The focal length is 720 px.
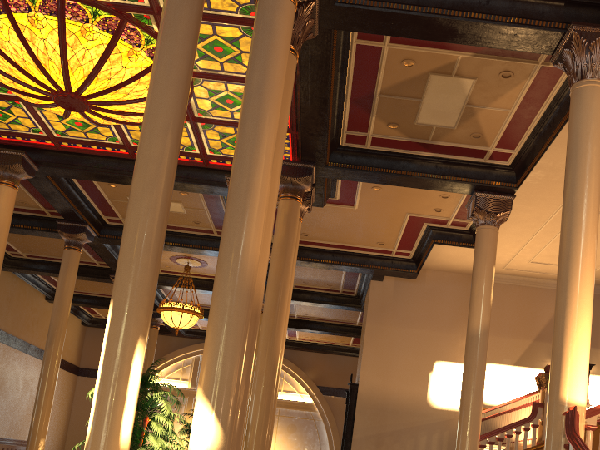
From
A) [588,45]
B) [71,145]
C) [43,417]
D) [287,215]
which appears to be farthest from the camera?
[43,417]

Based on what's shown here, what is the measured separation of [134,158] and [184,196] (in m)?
1.79

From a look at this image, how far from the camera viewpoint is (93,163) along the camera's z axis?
42.6 ft

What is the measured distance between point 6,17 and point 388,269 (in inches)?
378

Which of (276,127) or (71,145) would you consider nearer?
(276,127)

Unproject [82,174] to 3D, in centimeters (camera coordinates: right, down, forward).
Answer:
(-376, -83, 1311)

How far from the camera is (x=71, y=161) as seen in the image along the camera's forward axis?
12989 mm

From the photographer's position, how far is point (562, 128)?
9490 millimetres

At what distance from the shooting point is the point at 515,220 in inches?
538

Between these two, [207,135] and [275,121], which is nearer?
[275,121]

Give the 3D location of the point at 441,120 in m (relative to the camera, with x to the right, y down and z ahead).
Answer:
(1.94, -1.42, 10.33)

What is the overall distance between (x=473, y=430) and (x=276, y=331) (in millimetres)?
3350

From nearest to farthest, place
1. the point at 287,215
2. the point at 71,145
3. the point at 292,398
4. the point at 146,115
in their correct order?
1. the point at 146,115
2. the point at 287,215
3. the point at 71,145
4. the point at 292,398

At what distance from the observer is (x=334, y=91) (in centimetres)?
971

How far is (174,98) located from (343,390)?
868 inches

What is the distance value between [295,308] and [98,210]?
26.3 feet

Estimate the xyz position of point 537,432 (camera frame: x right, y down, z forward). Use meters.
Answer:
(3.85, 3.29, 11.05)

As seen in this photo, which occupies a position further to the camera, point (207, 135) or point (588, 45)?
point (207, 135)

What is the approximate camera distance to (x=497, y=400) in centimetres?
1587

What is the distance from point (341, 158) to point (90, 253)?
9.80 meters

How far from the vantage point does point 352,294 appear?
19.7 meters

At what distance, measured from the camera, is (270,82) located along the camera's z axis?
6.62 m

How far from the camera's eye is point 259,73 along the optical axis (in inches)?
261
